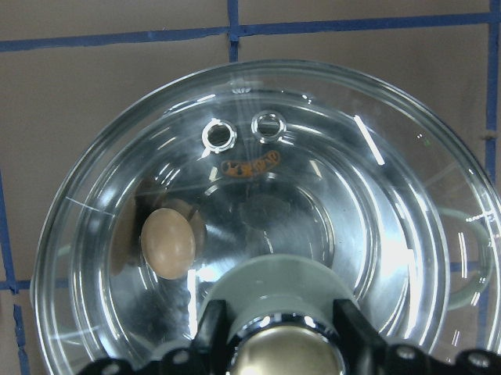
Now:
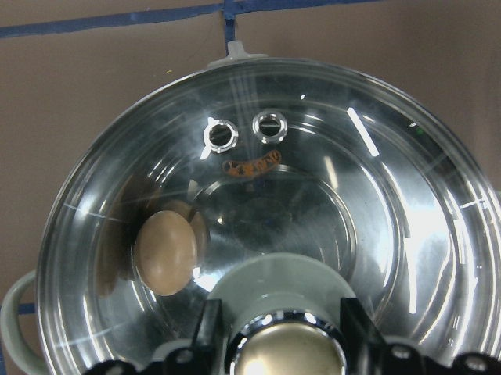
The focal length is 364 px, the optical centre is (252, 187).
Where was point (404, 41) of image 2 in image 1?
[388, 66]
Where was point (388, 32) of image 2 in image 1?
[374, 58]
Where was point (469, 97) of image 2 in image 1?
[445, 119]
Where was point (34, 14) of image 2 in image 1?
[64, 29]
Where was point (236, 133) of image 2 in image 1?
moved
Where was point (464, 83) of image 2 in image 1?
[441, 107]
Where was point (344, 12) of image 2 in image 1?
[335, 39]
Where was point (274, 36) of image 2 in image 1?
[272, 57]
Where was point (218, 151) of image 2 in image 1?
moved
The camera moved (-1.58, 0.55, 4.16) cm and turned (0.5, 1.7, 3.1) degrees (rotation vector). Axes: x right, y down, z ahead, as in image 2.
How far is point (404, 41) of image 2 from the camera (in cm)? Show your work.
In image 1: (388, 66)
Lens distortion: small
Corrected for the turn = (388, 66) rotated by (-0.5, -1.7, -3.1) degrees = (369, 64)
Parallax in x = 369 - 404 = -35 px
Pixels from centre = 369 - 252 = 117 px
Depth = (focal length * move right - pixels from centre * move ahead) / parallax = (364 * (-1.58) - 117 * 4.16) / (-35) = (-575.12 - 486.72) / (-35) = -1061.84 / (-35) = 30.3 cm
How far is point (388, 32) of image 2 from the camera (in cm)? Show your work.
In image 1: (374, 58)
Lens distortion: small
Corrected for the turn = (374, 58) rotated by (-0.5, -1.7, -3.1) degrees = (355, 57)
Parallax in x = 355 - 388 = -33 px
Pixels from centre = 355 - 252 = 103 px
Depth = (focal length * move right - pixels from centre * move ahead) / parallax = (364 * (-1.58) - 103 * 4.16) / (-33) = (-575.12 - 428.48) / (-33) = -1003.6 / (-33) = 30.4 cm
